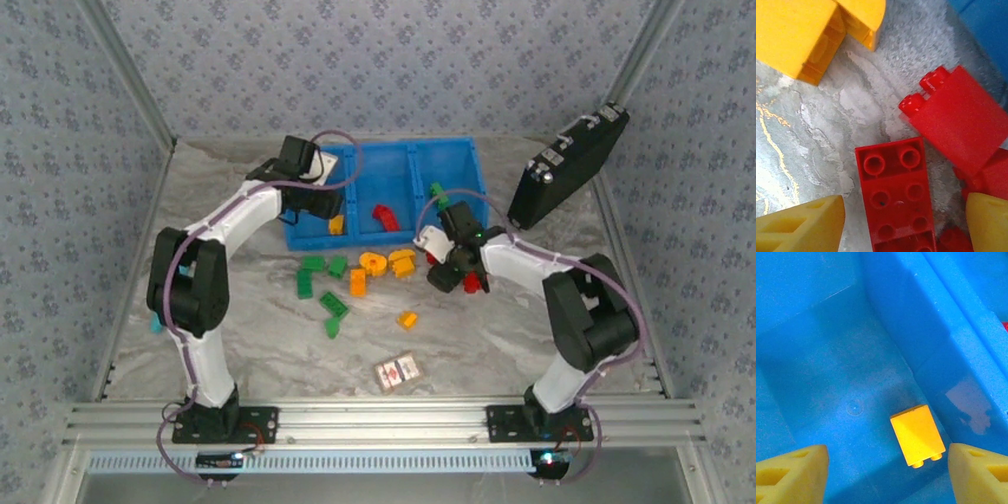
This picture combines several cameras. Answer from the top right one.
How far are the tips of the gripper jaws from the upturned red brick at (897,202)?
0.4 cm
